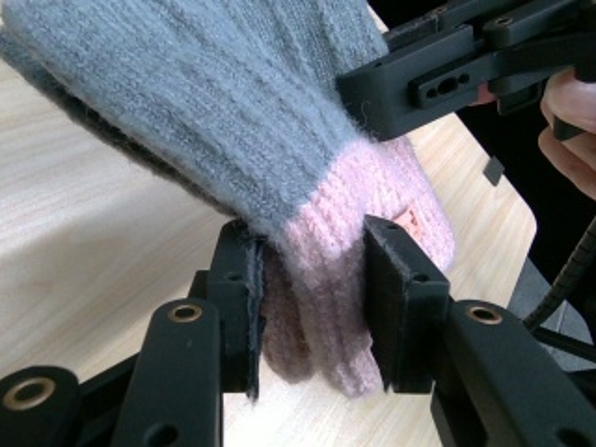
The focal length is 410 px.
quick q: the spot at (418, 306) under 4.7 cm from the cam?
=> no
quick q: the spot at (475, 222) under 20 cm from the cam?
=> no
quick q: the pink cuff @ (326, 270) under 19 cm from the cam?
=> yes
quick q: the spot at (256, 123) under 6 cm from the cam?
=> no
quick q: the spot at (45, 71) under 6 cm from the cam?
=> no
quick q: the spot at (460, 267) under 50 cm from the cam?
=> yes
